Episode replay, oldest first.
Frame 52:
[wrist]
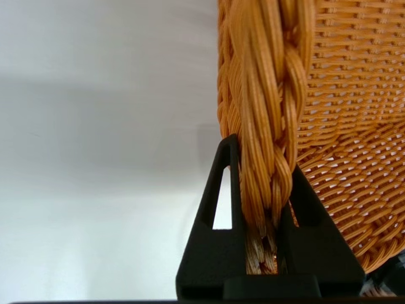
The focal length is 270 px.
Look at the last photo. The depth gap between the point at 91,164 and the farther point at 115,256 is 53 mm.
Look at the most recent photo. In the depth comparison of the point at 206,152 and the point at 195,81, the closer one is the point at 195,81.
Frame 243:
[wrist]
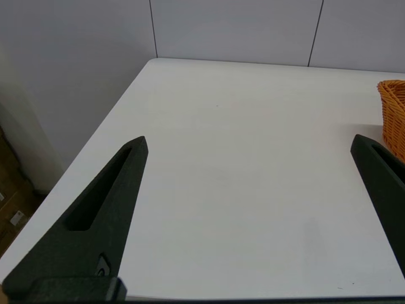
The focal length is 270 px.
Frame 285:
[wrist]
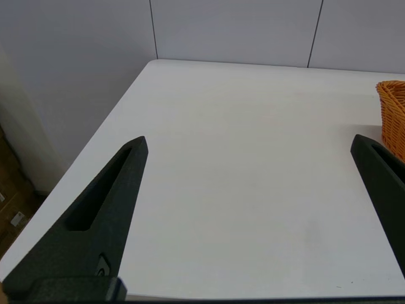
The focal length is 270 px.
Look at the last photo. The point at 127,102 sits 565 mm from the camera.
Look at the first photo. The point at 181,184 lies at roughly 250 mm from the camera.
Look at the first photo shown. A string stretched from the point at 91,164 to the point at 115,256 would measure 103 mm.
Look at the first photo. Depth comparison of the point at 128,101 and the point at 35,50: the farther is the point at 128,101.
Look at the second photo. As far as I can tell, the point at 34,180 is 1233 mm from the camera.
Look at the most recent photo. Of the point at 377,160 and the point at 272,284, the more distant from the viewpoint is the point at 272,284.
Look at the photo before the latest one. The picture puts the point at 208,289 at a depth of 269 mm.
